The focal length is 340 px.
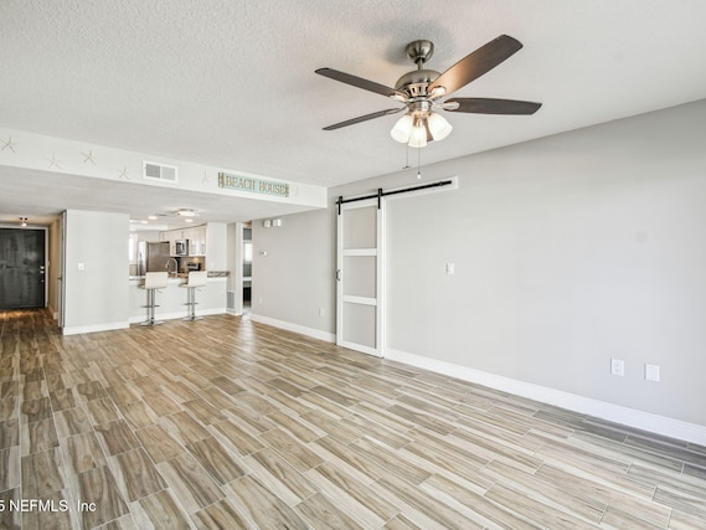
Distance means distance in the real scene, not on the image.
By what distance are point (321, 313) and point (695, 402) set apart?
4.54 meters

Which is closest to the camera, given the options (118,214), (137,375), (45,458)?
(45,458)

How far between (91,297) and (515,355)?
709cm

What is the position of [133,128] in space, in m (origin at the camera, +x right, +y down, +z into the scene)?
(-1.94, -1.21, 3.00)

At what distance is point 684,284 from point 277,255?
19.3 ft

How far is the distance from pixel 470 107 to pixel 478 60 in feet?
1.44

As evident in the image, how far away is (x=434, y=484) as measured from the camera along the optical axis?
2.09m

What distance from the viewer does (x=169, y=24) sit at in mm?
1707

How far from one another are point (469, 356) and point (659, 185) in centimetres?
233

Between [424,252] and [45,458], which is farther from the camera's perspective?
[424,252]

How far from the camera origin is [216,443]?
2.53 meters

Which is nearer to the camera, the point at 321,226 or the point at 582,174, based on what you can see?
the point at 582,174

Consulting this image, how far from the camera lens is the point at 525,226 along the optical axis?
342cm

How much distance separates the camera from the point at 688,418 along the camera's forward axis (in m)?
2.57

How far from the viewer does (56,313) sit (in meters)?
7.46

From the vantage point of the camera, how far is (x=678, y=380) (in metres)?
2.60

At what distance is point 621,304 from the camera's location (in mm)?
2867

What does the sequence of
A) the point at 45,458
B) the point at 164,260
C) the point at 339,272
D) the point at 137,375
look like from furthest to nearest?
the point at 164,260
the point at 339,272
the point at 137,375
the point at 45,458

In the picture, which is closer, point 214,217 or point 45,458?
point 45,458

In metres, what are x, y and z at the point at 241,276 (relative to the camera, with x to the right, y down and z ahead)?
(-2.72, 0.27, 8.26)

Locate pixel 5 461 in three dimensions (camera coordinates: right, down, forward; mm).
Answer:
(-2331, 1316, 2288)

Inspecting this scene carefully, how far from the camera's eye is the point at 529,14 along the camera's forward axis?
1.65 m

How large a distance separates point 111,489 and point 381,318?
333cm
